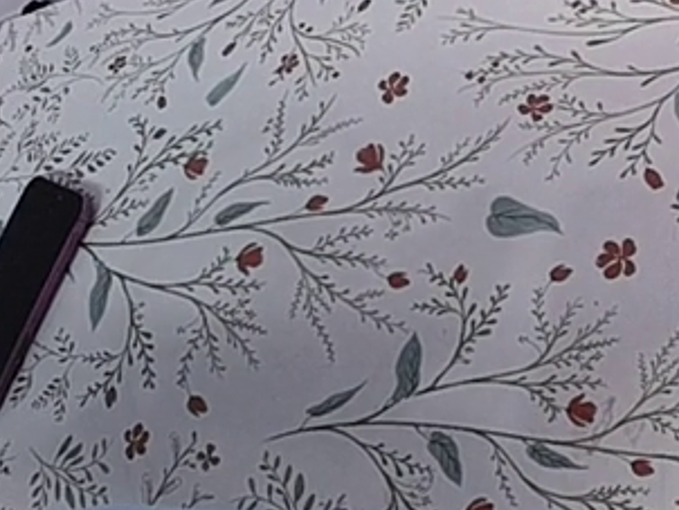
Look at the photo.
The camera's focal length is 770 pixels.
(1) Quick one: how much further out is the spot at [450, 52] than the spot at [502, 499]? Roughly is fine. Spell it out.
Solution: nine centimetres
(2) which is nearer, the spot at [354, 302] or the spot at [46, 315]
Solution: the spot at [354, 302]
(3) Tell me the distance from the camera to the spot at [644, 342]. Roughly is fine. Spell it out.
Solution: twenty-seven centimetres
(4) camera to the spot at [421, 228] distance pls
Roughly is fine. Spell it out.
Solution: thirty-three centimetres
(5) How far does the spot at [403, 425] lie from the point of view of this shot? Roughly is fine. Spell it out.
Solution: thirty centimetres
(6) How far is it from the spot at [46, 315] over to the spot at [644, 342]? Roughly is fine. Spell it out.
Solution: thirty-two centimetres
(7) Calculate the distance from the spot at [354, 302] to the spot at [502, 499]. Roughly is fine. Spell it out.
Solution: eleven centimetres
